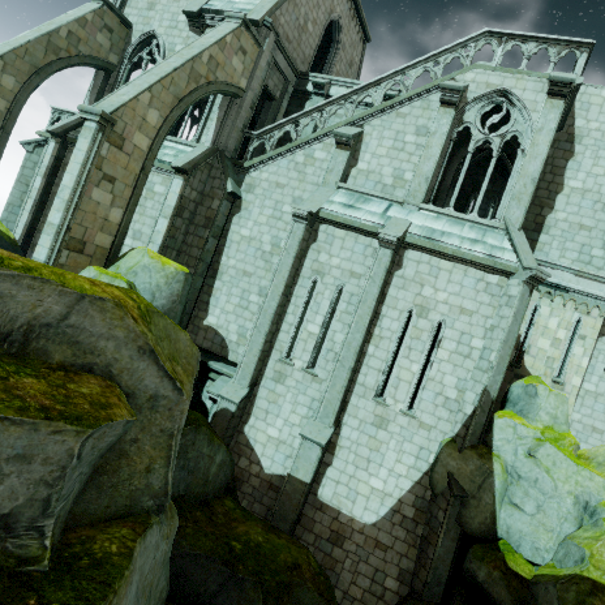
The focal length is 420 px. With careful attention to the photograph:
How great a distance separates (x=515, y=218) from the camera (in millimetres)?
12536

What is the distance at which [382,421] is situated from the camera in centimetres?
1267

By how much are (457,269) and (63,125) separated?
1723 cm

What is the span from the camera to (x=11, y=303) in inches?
238

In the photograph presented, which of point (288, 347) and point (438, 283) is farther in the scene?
point (288, 347)

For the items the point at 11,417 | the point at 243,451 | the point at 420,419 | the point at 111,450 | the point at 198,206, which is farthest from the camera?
the point at 198,206

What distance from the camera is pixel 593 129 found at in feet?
48.0

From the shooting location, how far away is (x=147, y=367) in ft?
23.3

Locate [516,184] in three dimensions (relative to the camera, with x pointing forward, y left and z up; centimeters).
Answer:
(1265, -683, 373)

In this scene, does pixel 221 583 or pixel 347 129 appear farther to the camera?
pixel 347 129

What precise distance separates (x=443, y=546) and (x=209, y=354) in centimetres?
1078

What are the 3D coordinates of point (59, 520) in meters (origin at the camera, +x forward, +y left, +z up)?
(5.16, 2.81, -2.56)

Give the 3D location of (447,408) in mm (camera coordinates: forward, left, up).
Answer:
(11992, -4352, -3163)

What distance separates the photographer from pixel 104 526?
20.1 ft

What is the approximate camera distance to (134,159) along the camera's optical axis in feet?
44.5

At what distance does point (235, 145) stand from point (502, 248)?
1123 cm

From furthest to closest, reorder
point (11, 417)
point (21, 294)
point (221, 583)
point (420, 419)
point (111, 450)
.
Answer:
point (420, 419) > point (221, 583) > point (111, 450) > point (21, 294) > point (11, 417)

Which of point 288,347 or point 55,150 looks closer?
point 288,347

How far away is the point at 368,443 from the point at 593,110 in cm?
1474

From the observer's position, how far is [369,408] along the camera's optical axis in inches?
507

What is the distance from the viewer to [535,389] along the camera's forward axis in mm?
11638

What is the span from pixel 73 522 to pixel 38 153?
20354 mm

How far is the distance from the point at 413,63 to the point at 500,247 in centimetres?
763
